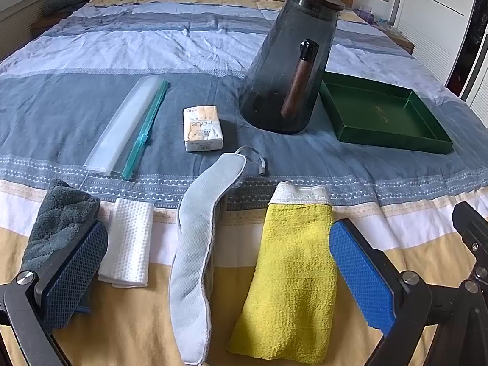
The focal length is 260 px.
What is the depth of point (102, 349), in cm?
17.6
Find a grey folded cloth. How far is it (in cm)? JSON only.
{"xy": [54, 226], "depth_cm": 23.0}
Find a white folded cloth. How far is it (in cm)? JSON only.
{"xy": [128, 243], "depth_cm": 26.0}
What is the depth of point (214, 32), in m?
0.79
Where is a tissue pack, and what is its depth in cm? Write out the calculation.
Position in the image: (202, 128)
Opposite edges: (183, 129), (221, 127)
Apparent span = √((221 - 183)² + (129 - 127)²) = 38 px
Actual span ≈ 5.4 cm
Depth = focal length × actual span / apparent span = 260 × 5.4 / 38 = 36.9 cm
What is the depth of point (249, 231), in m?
0.29
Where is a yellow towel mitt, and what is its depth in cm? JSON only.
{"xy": [289, 281], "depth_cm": 21.1}
